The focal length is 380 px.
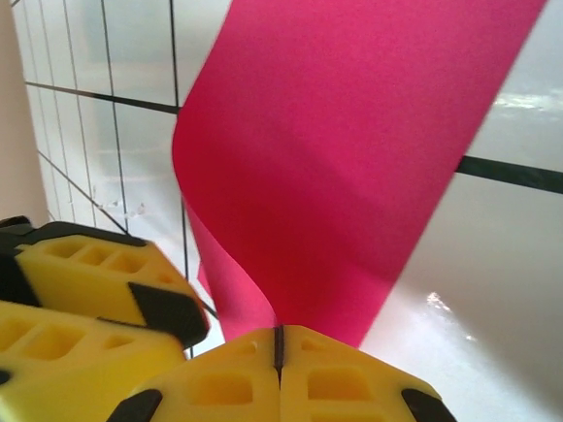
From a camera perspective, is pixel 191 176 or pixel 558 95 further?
pixel 191 176

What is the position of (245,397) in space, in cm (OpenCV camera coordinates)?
(-0.7, 3.5, 7.1)

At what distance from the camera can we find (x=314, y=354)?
76 mm

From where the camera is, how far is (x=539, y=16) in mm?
69

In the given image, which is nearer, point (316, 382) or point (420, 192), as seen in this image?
point (316, 382)

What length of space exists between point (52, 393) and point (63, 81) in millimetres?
364

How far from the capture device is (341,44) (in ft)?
0.34

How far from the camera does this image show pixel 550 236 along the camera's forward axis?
0.07 metres

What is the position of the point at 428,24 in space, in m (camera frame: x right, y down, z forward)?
(0.032, -0.041, 0.084)

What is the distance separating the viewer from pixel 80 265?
0.12 meters

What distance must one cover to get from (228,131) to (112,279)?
0.07 m

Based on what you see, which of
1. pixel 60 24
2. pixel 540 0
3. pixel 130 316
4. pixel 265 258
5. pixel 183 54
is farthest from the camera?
pixel 60 24

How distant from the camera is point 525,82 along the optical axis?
7.3 cm

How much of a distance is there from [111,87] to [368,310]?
0.23 m

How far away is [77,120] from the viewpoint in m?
0.35

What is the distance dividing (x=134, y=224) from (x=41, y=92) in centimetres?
31.4

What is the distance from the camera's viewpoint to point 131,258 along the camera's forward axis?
12.6 centimetres

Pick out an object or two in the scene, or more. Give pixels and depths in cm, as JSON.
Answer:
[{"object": "curling sheet", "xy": [369, 116], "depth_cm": 10.1}]
